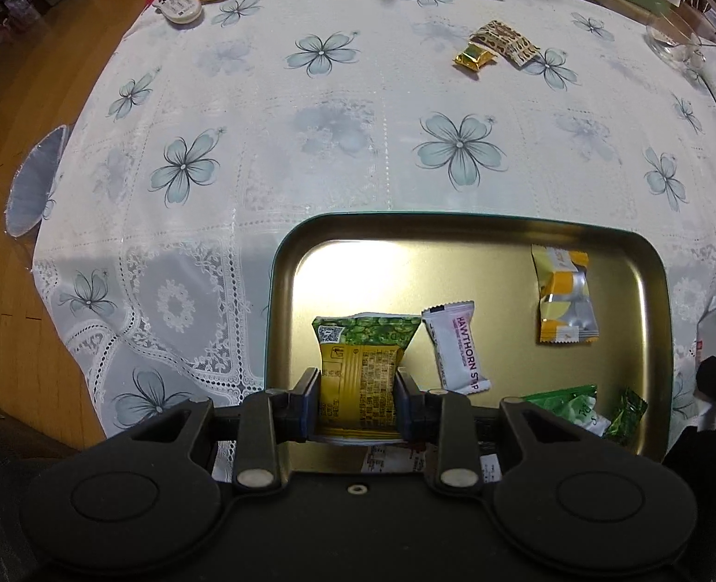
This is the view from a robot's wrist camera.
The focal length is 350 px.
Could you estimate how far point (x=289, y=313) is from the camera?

24.1 cm.

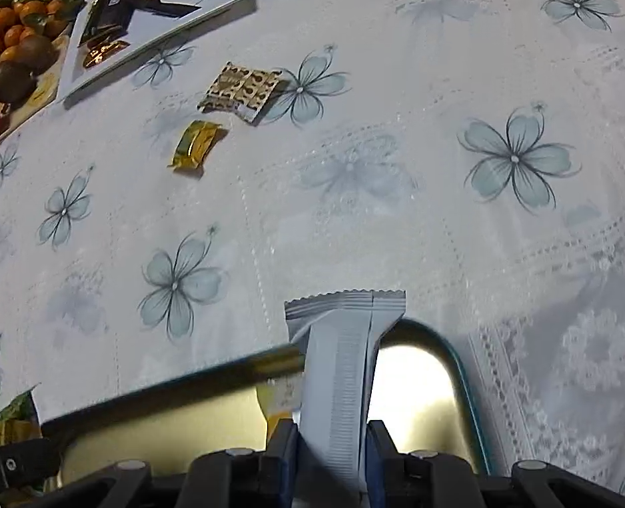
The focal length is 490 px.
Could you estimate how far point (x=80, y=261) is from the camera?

40.4 cm.

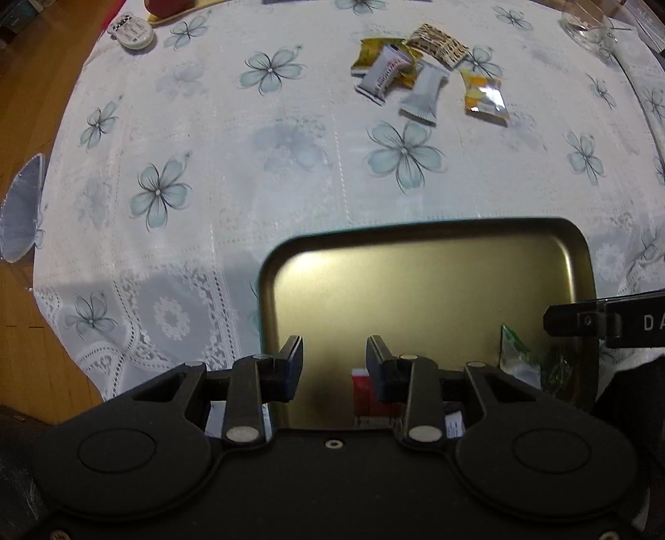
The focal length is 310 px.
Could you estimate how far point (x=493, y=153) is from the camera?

27.7 cm.

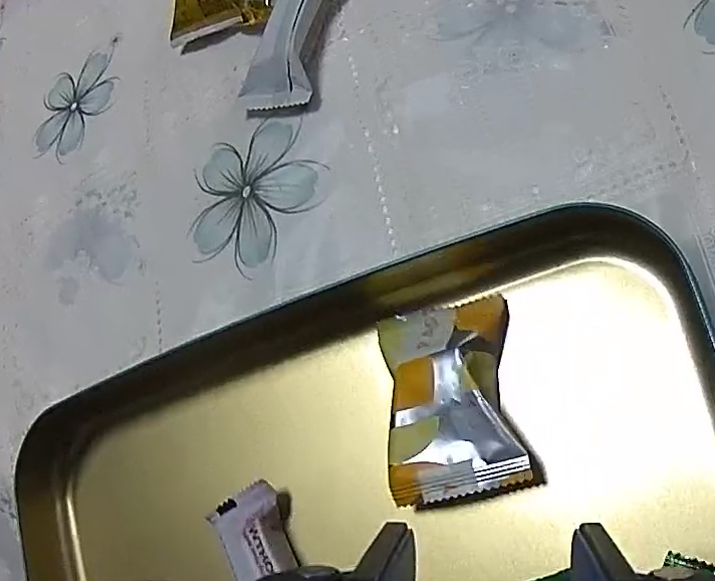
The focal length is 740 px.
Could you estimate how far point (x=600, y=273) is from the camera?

26.6 cm.

